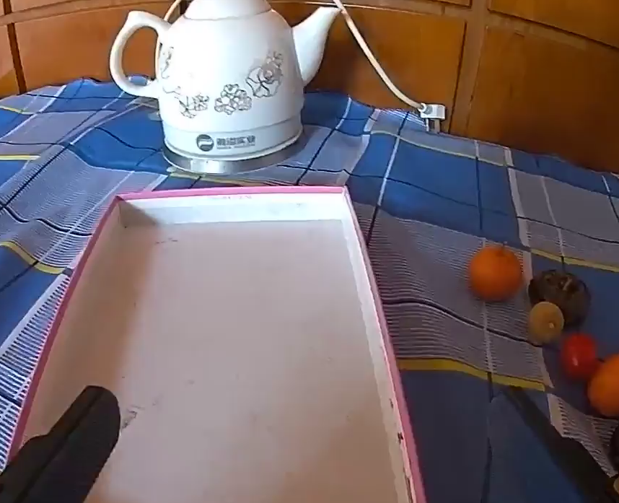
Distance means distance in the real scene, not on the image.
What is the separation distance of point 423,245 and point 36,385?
0.283 m

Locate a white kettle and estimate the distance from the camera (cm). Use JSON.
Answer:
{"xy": [226, 81], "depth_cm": 37.0}

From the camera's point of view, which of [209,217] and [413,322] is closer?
[413,322]

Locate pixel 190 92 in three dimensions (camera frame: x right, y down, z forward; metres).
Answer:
(-0.108, -0.146, 0.377)

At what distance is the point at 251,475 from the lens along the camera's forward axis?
19.3cm

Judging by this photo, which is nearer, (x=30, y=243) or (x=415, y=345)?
(x=415, y=345)

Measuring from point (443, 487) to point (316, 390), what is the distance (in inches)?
3.42

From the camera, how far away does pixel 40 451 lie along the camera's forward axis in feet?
0.232

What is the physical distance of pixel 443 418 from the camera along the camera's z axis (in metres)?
0.222

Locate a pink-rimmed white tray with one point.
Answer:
(383, 305)

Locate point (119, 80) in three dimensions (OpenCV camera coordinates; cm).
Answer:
(-19.9, -18.1, 41.2)

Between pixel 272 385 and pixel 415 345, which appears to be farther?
pixel 415 345

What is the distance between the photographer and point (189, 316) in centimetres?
27.3

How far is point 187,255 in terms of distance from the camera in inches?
12.65

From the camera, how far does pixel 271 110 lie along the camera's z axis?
0.402m

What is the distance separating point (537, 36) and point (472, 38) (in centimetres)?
8.5

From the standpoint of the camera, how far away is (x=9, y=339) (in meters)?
0.248

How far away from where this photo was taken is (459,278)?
311 mm

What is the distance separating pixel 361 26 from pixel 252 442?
48.8 cm
